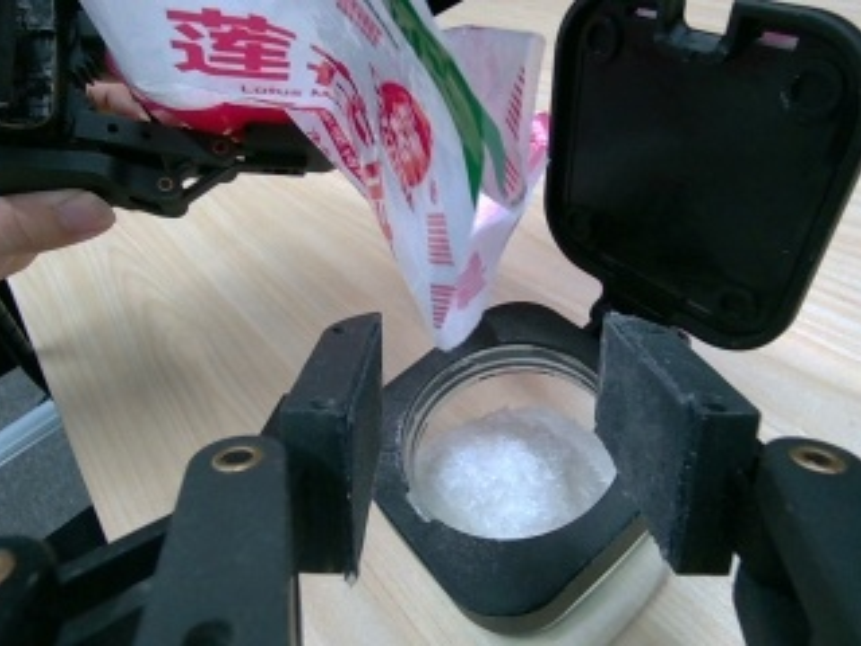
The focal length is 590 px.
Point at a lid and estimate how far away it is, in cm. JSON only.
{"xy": [714, 127], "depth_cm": 12.0}
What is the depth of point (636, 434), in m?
0.088
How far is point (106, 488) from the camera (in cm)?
27.2
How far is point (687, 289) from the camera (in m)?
0.144
